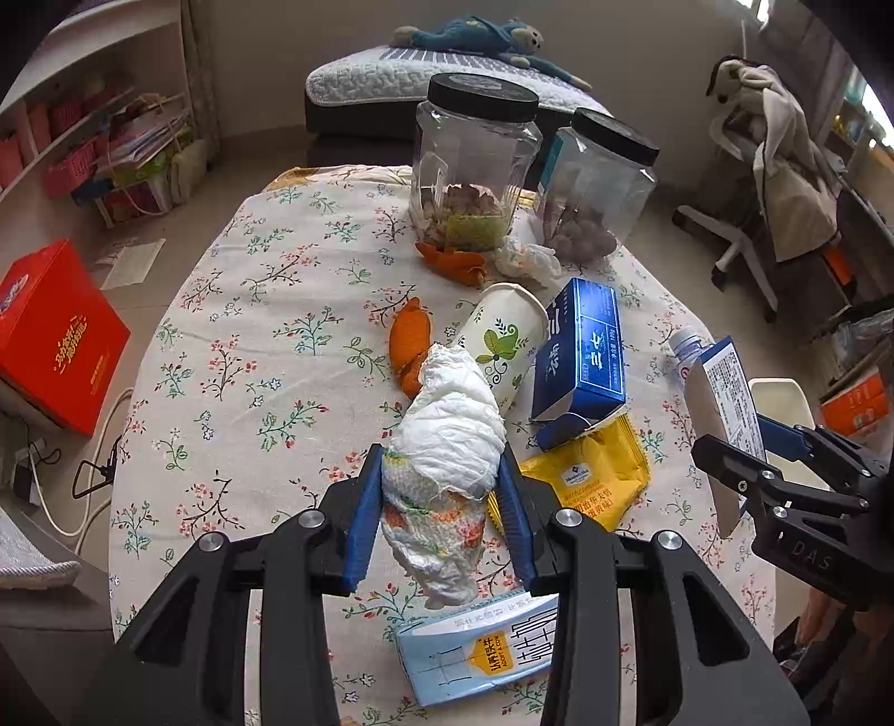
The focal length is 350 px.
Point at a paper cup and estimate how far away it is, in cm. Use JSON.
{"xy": [504, 331], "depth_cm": 19.4}
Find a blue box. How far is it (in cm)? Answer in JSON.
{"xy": [579, 374], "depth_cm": 20.5}
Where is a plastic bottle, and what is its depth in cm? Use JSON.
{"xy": [687, 344], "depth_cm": 26.3}
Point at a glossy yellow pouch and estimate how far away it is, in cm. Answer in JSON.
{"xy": [597, 472], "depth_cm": 21.5}
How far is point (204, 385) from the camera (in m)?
0.227
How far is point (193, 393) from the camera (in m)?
0.220
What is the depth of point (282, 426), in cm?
22.0
